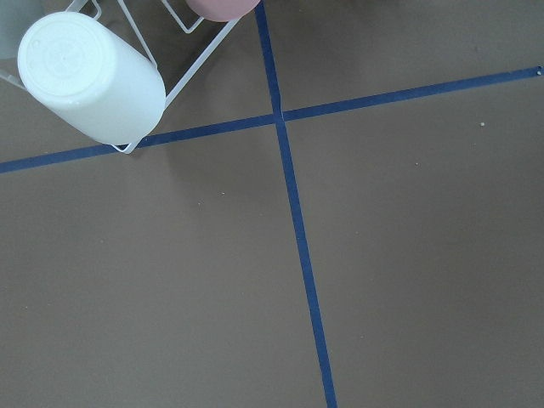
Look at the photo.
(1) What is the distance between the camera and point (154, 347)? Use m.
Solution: Approximately 0.387 m.
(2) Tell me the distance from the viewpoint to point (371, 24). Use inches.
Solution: Approximately 15.4 in.
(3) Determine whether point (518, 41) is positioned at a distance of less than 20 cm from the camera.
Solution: No.
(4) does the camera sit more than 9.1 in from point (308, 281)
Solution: Yes.
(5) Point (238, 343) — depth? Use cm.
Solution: Approximately 38.8 cm.
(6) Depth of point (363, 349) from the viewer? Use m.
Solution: Approximately 0.389 m.
